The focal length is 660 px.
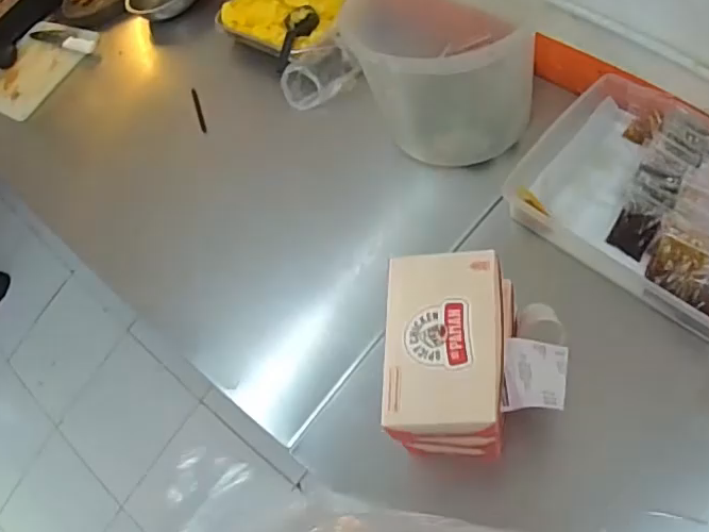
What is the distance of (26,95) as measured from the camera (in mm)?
1380

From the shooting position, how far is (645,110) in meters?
0.875

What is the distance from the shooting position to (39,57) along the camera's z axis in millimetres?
1433

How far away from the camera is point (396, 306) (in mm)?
649

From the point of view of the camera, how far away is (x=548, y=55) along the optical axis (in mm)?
975
